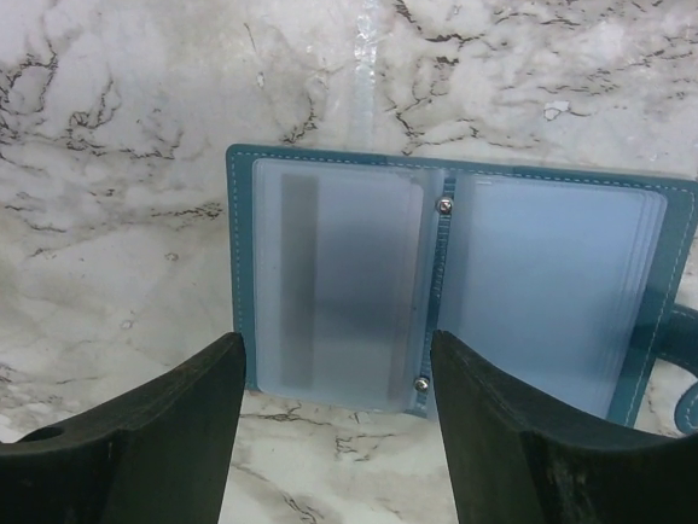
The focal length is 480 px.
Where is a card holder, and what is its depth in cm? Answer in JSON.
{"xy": [365, 254], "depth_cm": 16.9}
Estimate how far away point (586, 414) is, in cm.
8.3
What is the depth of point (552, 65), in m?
0.145
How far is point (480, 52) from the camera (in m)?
0.148
